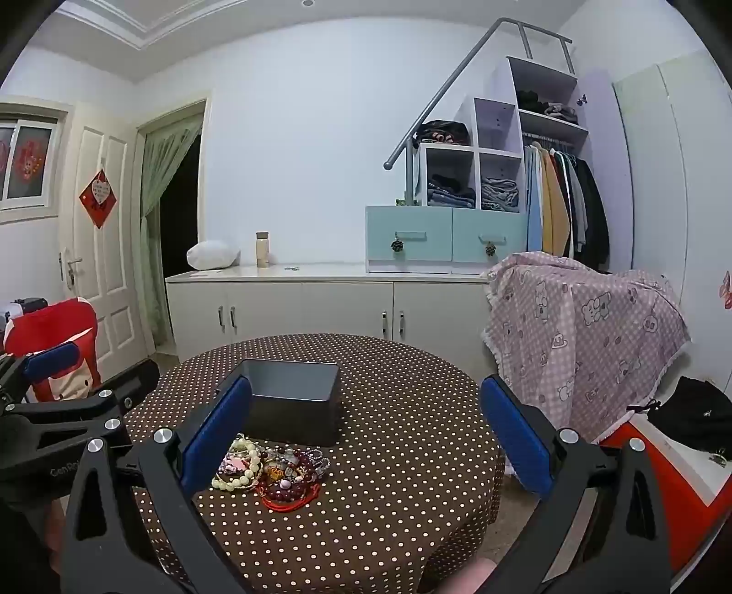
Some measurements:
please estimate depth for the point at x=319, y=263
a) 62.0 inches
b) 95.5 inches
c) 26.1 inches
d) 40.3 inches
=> a) 62.0 inches
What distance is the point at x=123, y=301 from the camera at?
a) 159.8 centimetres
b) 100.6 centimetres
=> a) 159.8 centimetres
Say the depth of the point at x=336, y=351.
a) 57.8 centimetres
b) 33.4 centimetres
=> a) 57.8 centimetres
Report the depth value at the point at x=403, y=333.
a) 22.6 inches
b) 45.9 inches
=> b) 45.9 inches
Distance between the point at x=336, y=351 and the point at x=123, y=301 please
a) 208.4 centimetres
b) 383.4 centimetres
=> a) 208.4 centimetres
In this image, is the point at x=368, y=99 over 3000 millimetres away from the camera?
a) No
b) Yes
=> a) No
